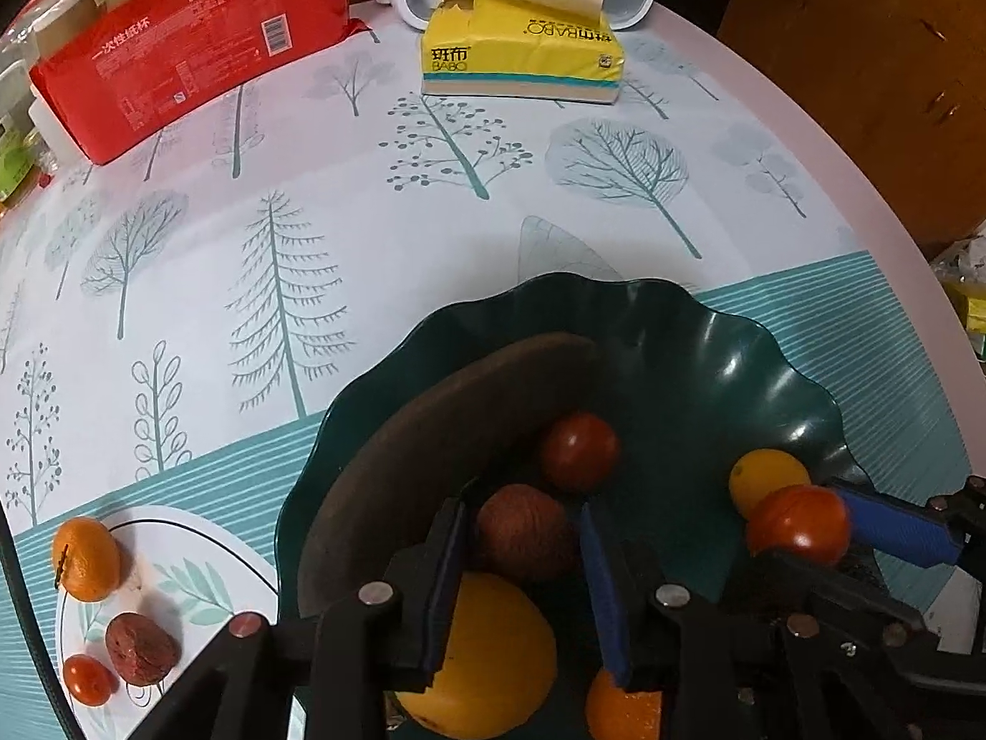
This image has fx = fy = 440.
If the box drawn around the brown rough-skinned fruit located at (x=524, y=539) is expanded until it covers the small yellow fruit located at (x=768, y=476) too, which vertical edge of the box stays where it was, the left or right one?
left
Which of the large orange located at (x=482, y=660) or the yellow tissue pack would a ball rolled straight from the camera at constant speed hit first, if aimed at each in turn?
the large orange
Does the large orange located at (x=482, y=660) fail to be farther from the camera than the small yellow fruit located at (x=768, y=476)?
yes
